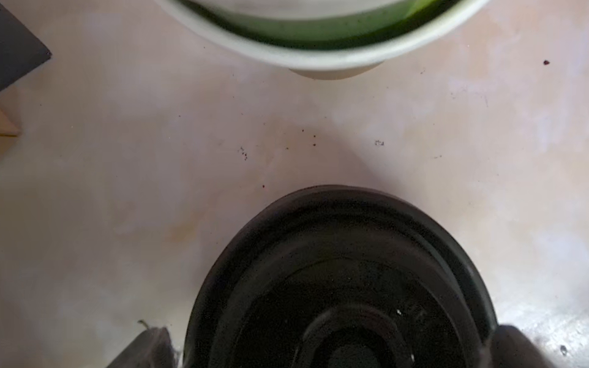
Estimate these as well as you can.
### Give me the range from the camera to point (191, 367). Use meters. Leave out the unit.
0.119

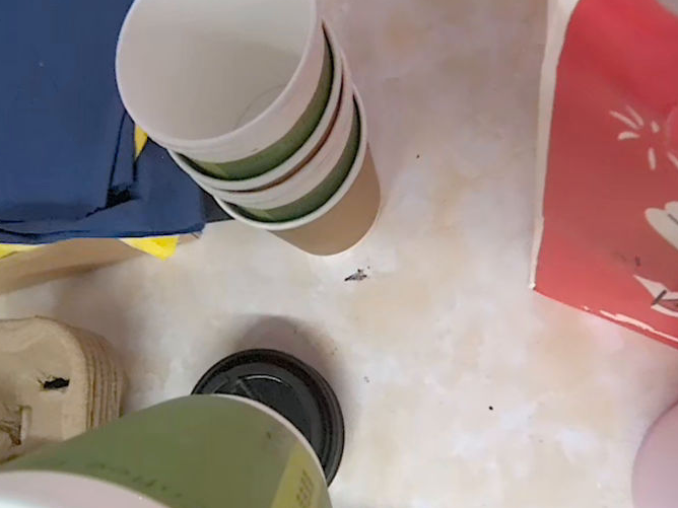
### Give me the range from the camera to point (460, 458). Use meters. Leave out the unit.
0.370

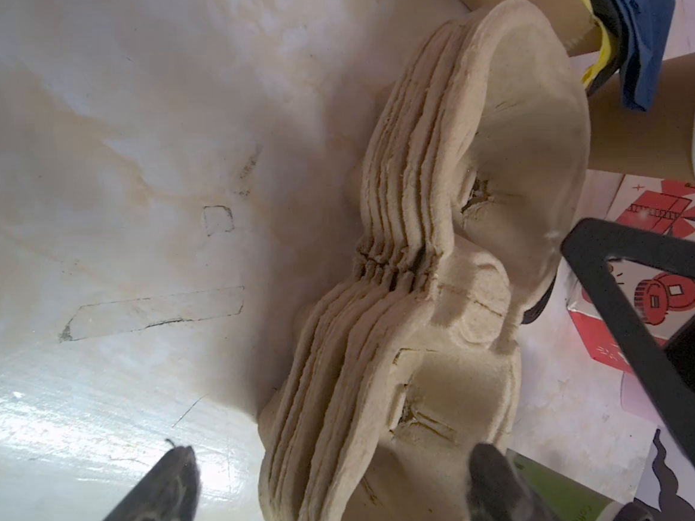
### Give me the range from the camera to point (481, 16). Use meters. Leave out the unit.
0.138

